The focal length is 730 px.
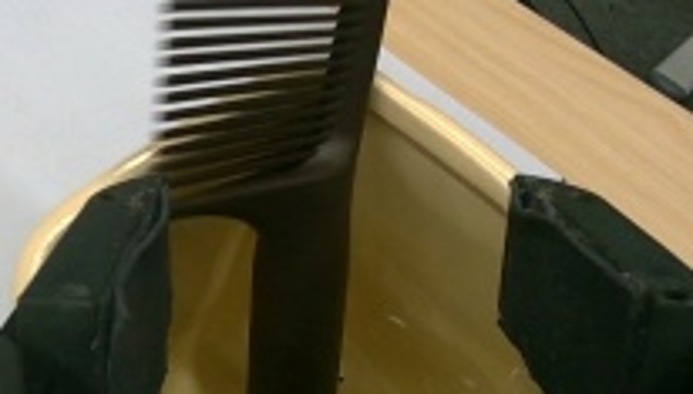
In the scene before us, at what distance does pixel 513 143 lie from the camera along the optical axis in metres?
0.29

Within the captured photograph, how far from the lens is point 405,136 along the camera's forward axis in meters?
0.14

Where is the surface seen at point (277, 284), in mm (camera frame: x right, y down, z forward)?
(-10, 12, 104)

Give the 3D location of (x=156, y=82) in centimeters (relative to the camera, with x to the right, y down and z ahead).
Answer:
(-7.4, -4.5, 27.8)

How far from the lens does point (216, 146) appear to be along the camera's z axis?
97 mm

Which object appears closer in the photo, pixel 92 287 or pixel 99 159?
pixel 92 287

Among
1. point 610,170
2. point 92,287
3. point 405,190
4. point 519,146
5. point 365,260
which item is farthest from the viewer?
point 610,170

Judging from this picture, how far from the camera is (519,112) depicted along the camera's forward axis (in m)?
0.33

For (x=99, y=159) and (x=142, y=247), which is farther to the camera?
(x=99, y=159)

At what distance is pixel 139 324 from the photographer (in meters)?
0.08

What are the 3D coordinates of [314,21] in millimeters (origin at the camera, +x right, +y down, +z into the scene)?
(-4, -23, 97)

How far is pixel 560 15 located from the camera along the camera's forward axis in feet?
4.64

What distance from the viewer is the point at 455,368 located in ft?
0.57

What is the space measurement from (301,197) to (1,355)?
1.84 inches

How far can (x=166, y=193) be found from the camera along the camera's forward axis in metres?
0.09

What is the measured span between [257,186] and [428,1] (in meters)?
0.29

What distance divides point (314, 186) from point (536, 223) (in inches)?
1.16

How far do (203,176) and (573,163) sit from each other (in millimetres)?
249

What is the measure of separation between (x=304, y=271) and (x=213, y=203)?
0.056ft

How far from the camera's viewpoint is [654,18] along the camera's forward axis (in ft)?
4.73

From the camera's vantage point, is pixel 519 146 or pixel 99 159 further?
pixel 519 146

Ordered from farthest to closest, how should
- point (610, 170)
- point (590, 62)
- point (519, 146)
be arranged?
point (590, 62) > point (610, 170) > point (519, 146)

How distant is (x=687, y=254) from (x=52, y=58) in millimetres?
262
